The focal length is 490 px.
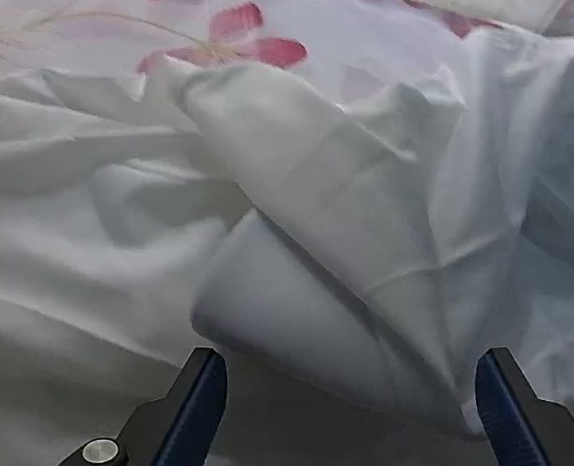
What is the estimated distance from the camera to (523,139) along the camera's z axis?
0.162 m

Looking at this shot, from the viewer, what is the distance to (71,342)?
0.140 meters

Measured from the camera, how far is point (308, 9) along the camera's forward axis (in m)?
0.297

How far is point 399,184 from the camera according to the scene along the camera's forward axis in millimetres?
147

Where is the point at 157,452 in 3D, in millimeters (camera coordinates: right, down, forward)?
(-24, 38, 79)

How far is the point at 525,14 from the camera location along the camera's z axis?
194.4 cm

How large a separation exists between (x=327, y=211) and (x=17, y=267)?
0.341ft

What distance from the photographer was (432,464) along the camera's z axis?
144mm

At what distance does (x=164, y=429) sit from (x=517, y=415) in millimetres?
68

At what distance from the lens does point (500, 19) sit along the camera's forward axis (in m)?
1.979

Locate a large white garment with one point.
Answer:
[437,216]

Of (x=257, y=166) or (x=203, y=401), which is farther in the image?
(x=257, y=166)

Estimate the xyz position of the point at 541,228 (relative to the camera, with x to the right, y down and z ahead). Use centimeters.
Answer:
(10.4, -0.2, 18.2)

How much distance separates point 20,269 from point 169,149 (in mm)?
79

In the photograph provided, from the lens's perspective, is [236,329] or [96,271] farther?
[96,271]

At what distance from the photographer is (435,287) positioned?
13.8cm

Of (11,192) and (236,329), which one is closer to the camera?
(236,329)
